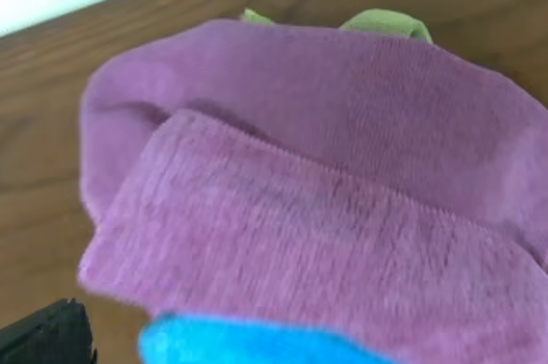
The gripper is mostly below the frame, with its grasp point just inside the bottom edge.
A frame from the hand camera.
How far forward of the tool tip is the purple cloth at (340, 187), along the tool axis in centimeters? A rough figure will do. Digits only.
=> 12
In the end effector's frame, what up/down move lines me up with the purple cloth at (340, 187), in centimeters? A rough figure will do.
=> down: 3
